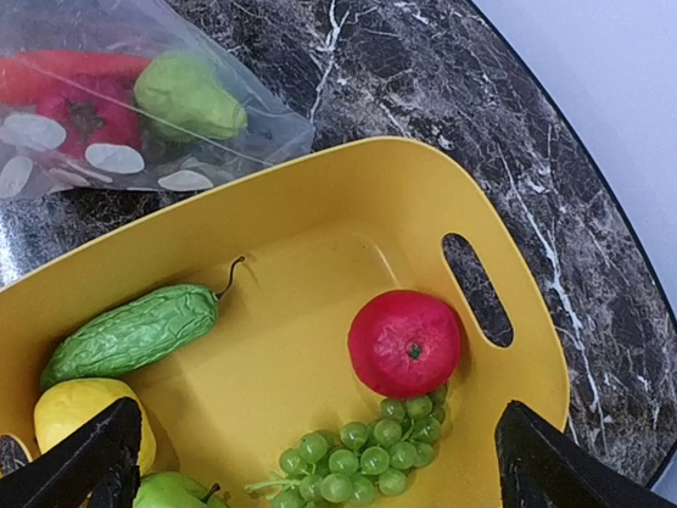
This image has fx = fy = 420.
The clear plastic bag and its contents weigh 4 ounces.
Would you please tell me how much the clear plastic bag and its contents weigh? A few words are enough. 4 ounces
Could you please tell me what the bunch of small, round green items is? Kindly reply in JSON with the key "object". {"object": "grapes"}
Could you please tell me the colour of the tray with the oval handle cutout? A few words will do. Yellow
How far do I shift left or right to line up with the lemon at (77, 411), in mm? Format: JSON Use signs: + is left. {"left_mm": 132}
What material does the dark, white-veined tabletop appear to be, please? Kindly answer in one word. Marble
